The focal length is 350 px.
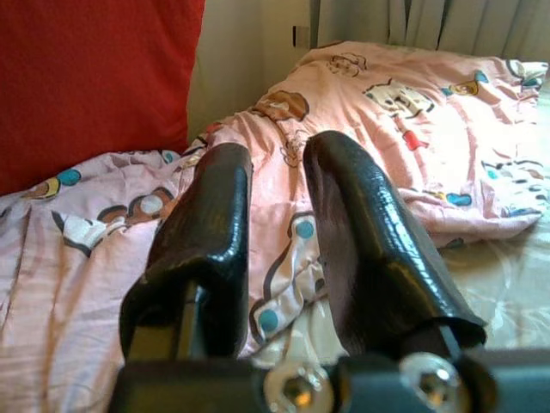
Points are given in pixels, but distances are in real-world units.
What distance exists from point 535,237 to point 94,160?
2.550ft

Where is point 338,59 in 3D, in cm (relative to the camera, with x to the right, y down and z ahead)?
(19.8, -44.6, 105.3)

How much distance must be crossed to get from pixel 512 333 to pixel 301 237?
0.30m

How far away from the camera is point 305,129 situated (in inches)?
30.42

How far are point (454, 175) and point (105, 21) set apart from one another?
63.7 cm

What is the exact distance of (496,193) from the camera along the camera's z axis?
1.982 ft

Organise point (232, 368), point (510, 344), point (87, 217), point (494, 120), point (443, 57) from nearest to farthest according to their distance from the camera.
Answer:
point (232, 368), point (510, 344), point (87, 217), point (494, 120), point (443, 57)

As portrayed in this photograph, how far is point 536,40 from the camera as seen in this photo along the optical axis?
3.439 feet

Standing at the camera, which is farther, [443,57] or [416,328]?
[443,57]

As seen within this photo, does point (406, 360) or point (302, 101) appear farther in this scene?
point (302, 101)

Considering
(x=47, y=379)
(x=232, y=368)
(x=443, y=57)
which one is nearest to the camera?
(x=232, y=368)

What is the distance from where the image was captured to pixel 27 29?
1.383 feet

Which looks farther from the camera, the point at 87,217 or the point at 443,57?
the point at 443,57

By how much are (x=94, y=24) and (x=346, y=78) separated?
2.256 ft

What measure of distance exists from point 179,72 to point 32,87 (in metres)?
0.27

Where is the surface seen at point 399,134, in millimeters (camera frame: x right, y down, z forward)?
(281, -159, 770)

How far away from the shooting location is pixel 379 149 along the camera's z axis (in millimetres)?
718

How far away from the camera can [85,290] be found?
40.9cm

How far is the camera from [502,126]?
78.1 cm

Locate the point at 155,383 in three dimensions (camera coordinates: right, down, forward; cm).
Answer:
(-1.8, 2.7, 5.2)

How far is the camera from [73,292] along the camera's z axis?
413 millimetres

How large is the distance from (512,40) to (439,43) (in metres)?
0.21

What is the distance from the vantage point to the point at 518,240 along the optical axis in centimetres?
55.2
